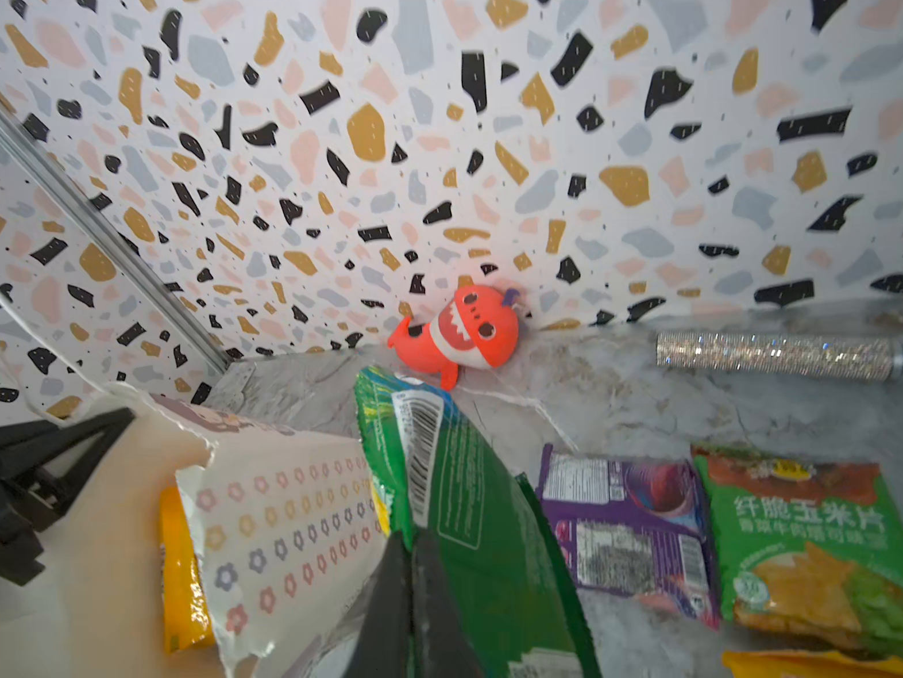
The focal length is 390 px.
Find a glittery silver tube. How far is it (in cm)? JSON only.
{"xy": [774, 352], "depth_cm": 40.5}
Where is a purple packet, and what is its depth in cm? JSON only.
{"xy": [626, 526], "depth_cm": 34.5}
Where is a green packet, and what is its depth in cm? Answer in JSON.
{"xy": [815, 543], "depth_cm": 29.8}
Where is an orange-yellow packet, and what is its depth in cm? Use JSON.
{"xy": [181, 585], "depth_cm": 31.7}
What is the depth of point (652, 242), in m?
0.491
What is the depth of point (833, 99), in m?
0.358
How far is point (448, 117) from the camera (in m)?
0.462
